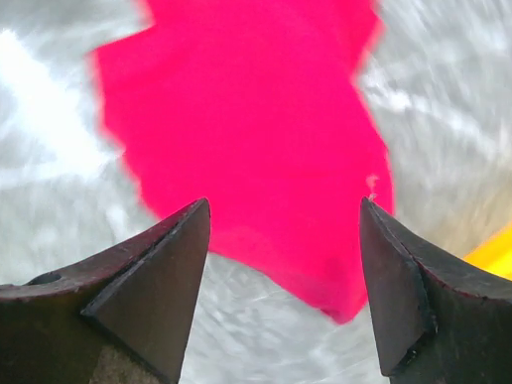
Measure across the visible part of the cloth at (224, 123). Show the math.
Physical size ≈ 21.5 cm
Edge pixels: (111, 133), (366, 112)
Size in pixels = sqrt((366 - 111)^2 + (133 - 112)^2) = 256 px
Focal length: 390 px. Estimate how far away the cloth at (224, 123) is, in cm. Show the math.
Depth = focal length * physical size / size in pixels = 390 * 21.5 / 256 = 32.8 cm
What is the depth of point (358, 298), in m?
0.341
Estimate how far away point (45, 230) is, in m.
0.306
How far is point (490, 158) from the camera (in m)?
0.370
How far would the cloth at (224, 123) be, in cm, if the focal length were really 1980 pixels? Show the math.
Depth = focal length * physical size / size in pixels = 1980 * 21.5 / 256 = 166.3 cm
